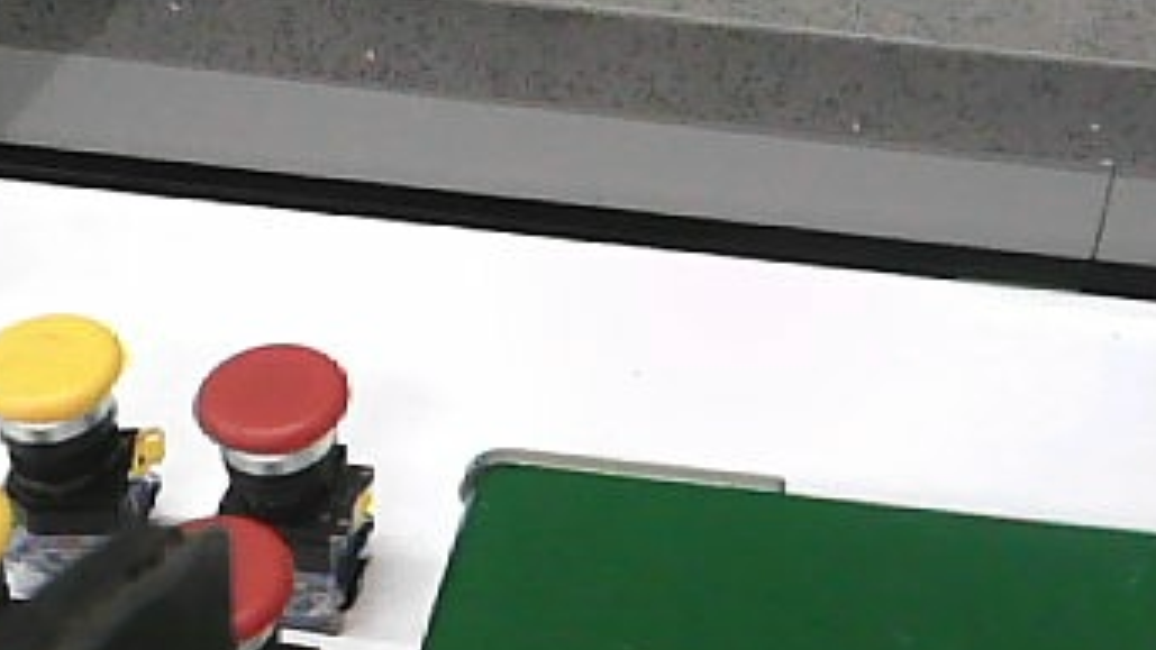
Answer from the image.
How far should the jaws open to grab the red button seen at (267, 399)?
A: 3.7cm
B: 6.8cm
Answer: A
